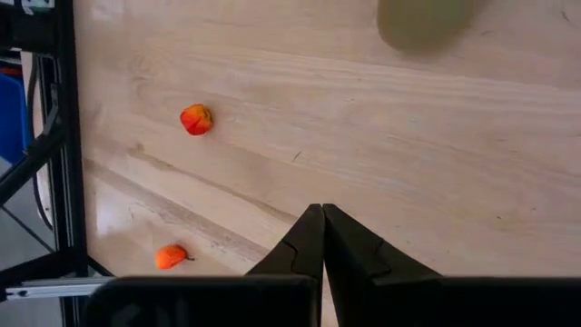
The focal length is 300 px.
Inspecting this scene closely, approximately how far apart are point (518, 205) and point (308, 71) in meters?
0.175

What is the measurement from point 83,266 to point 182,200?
0.306m

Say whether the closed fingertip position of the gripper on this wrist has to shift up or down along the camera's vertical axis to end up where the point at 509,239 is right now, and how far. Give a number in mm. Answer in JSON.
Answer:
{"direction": "down", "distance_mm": 29}

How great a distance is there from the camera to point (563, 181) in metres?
0.169

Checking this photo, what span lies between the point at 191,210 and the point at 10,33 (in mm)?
320

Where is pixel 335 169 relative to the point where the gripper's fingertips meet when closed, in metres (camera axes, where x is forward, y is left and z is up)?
(0.133, -0.025, 0.016)

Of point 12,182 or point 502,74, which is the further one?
point 12,182

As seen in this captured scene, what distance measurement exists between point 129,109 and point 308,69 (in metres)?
0.261

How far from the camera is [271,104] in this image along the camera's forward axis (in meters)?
0.264

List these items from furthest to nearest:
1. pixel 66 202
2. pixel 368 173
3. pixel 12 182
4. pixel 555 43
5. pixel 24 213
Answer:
pixel 24 213 > pixel 66 202 > pixel 12 182 > pixel 368 173 > pixel 555 43

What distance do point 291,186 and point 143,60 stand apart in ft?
0.782

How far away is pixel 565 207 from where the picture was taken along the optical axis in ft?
0.560

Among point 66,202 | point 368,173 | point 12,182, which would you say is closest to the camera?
point 368,173

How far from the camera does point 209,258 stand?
13.60 inches

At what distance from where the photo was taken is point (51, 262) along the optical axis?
47.4 cm

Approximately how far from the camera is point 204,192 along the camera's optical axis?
12.95 inches

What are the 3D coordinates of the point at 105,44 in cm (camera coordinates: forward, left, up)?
(37.6, 24.2, 15.7)

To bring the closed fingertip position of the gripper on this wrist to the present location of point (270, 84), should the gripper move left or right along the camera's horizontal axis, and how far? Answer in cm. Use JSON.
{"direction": "left", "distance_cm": 3.0}

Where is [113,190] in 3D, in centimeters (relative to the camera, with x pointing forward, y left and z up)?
(43.1, 26.4, -3.6)

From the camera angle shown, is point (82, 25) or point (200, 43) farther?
point (82, 25)

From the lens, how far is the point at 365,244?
0.235ft

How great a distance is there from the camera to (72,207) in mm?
474

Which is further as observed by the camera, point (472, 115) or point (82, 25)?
point (82, 25)

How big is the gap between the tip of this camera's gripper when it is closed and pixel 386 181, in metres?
0.129

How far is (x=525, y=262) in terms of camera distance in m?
0.185

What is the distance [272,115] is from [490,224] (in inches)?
7.31

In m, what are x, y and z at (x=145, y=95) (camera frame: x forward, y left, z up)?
(0.354, 0.178, 0.085)
